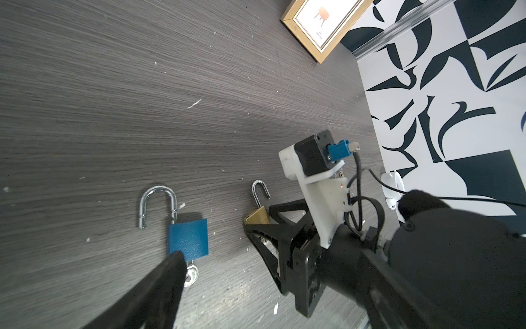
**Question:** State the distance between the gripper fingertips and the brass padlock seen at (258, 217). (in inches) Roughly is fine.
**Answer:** 6 inches

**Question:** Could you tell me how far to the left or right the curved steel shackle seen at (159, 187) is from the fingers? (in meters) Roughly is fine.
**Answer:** left by 0.11 meters

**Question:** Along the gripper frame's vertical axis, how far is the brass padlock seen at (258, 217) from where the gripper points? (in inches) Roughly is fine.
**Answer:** down by 4 inches

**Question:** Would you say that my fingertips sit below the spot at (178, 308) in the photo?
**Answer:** no

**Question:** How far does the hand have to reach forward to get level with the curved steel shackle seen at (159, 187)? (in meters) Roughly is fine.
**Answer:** 0.09 meters

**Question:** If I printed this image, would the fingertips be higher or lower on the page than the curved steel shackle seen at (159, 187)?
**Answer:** lower

